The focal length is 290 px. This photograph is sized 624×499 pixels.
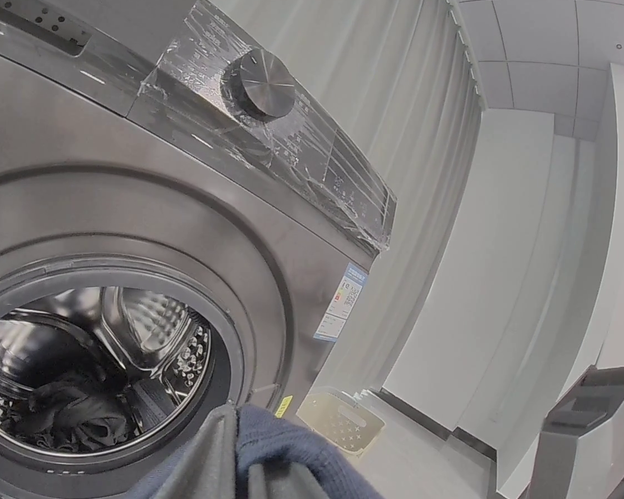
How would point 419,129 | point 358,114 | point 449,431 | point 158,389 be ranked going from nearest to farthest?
point 158,389, point 358,114, point 419,129, point 449,431

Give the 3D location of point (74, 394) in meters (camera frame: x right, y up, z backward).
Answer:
(-0.324, -0.212, -0.288)

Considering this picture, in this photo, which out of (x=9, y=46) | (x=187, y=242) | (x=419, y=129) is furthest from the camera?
(x=419, y=129)

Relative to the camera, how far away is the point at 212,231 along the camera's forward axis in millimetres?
231

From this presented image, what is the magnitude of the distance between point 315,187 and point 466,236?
2.535 m

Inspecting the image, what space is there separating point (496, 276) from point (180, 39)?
2659 millimetres

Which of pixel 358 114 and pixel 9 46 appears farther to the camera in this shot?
pixel 358 114

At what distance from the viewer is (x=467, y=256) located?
2398mm

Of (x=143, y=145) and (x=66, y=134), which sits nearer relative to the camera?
(x=66, y=134)

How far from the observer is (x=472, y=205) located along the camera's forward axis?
2486 mm

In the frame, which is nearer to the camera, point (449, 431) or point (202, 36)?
point (202, 36)

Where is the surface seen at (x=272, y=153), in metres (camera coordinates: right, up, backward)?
(-0.031, 0.082, -0.238)

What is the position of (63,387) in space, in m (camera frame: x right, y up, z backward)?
(-0.345, -0.205, -0.288)

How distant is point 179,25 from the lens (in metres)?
0.157

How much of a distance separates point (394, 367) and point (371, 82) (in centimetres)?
211.7

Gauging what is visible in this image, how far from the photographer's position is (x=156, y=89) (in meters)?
0.157

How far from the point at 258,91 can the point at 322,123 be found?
97 millimetres

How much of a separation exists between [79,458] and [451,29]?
9.141 ft

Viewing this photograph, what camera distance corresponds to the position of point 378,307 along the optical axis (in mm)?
1788

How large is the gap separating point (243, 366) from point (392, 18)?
1.621 meters

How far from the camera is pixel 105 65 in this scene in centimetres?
13.0

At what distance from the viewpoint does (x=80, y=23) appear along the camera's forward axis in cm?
10.7

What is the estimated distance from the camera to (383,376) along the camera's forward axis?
2.318 meters
